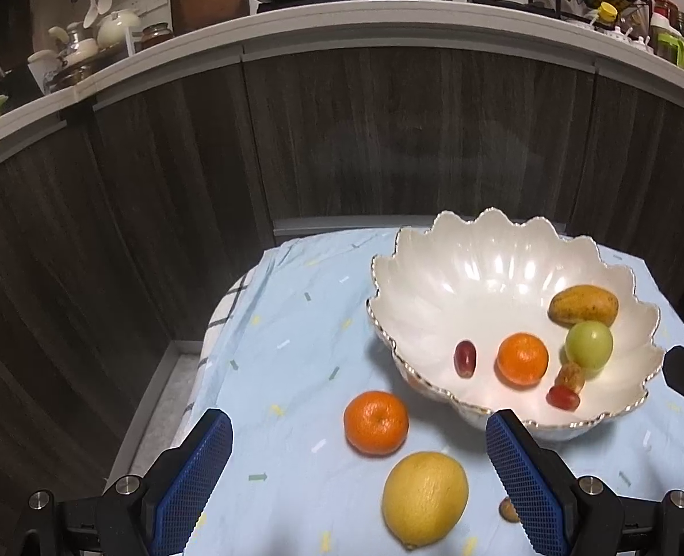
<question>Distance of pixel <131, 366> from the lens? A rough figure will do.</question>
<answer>Approximately 74 centimetres.</answer>
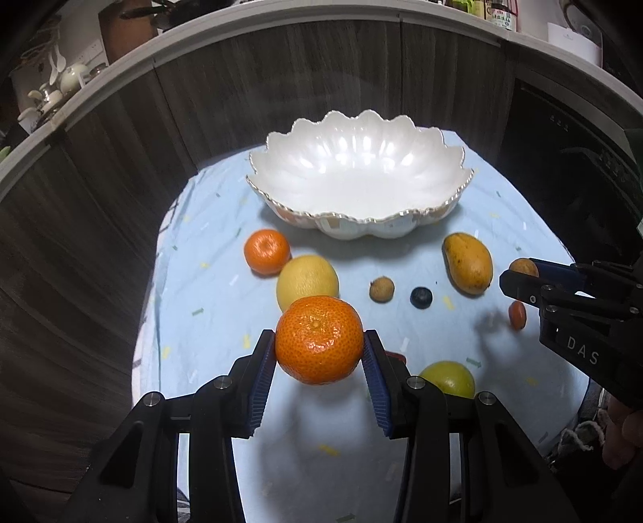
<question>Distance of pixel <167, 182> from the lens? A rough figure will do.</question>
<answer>Approximately 59 centimetres.</answer>
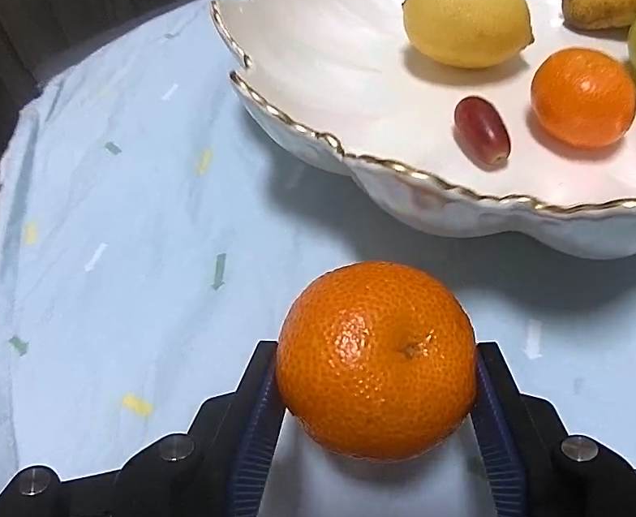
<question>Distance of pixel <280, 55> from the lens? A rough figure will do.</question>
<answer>Approximately 21 centimetres.</answer>
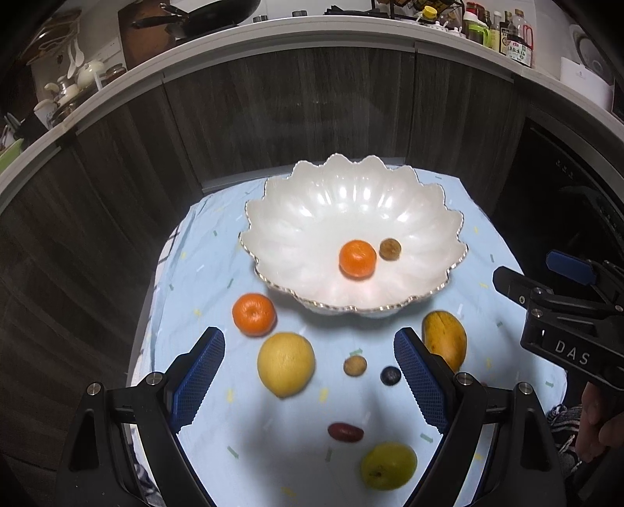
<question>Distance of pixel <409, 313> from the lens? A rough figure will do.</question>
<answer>Approximately 26 centimetres.</answer>
